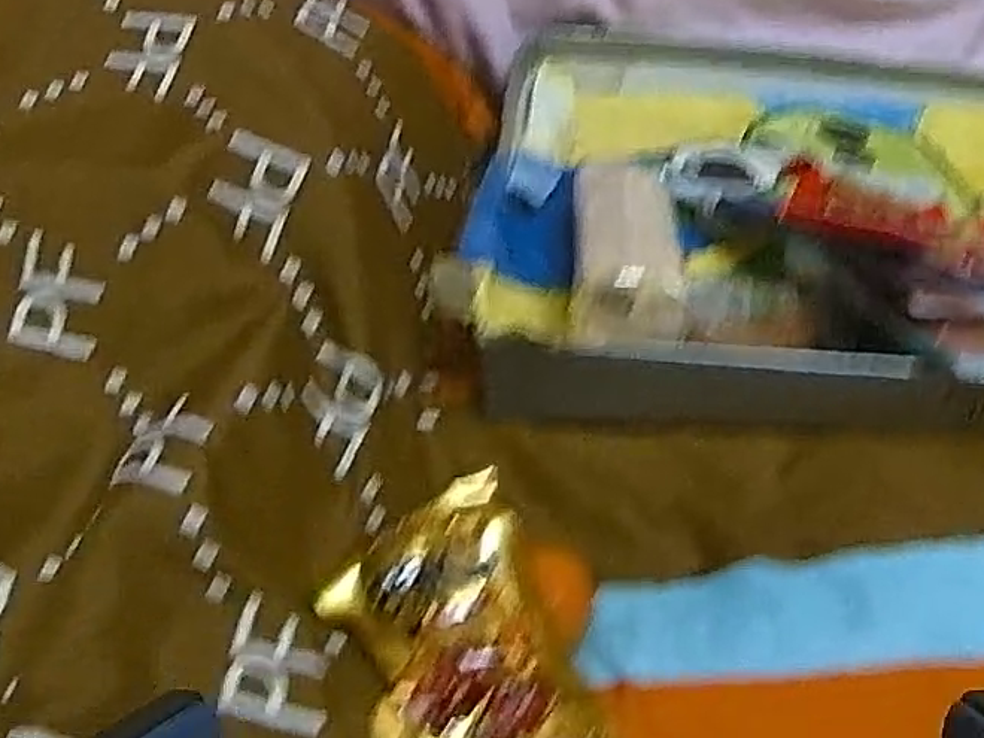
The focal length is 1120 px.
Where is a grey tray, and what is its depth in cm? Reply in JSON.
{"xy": [717, 395], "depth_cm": 36.3}
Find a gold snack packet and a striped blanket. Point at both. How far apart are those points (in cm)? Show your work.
Gold snack packet: at (471, 671), depth ≈ 29.0 cm
Striped blanket: at (793, 717), depth ≈ 29.9 cm
Offset across the image ≈ 8.9 cm
Depth offset = 29.9 − 29.0 = 0.9 cm
Total distance = √(offset across the image² + depth offset²) = √(8.9² + 0.9²) = 8.9 cm
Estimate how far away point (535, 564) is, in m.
0.31
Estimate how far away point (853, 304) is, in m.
0.37
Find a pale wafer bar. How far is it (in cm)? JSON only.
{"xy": [625, 257], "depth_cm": 35.7}
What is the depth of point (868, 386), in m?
0.35
